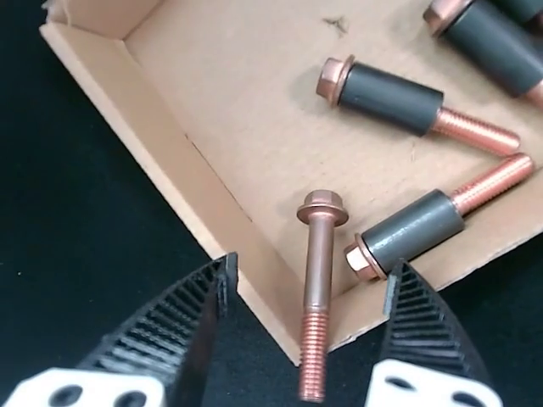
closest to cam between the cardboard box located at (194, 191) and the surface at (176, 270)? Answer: The cardboard box located at (194, 191), it seems.
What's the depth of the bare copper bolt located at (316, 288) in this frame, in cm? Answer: The camera is 14.7 centimetres from the bare copper bolt located at (316, 288).
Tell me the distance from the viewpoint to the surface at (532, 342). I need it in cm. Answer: Depth: 15.9 centimetres.
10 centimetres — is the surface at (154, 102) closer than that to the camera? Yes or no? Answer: no
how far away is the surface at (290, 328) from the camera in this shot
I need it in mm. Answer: Somewhere near 160 millimetres.
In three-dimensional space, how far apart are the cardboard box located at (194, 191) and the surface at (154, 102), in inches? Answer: approx 2.0 inches
